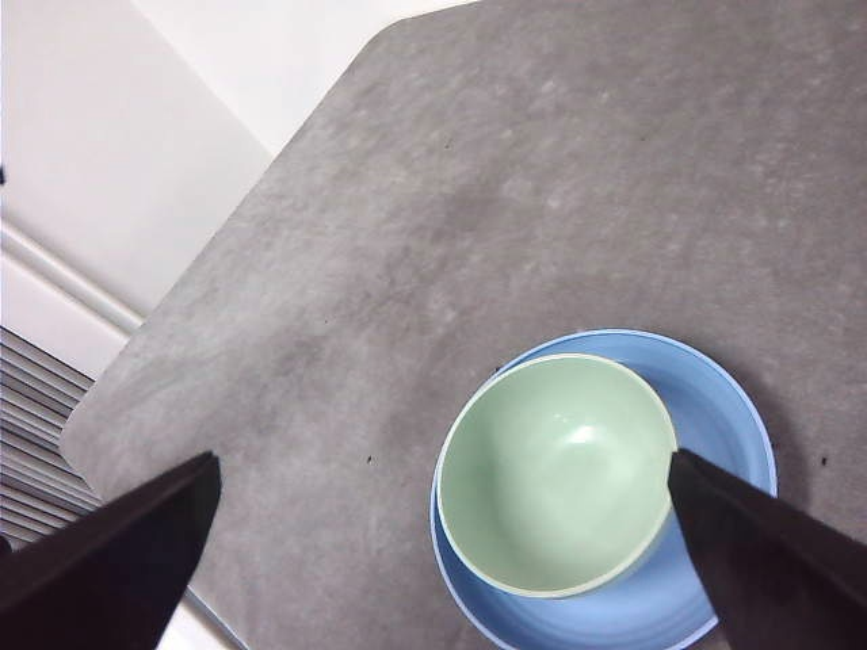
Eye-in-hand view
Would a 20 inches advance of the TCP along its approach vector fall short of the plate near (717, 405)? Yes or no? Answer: no
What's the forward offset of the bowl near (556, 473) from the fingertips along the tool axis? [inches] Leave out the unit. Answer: 8
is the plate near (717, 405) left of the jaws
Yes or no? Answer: no
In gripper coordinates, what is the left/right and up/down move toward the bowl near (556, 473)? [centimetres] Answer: 7 right, 15 down
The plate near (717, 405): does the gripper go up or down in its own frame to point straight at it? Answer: down
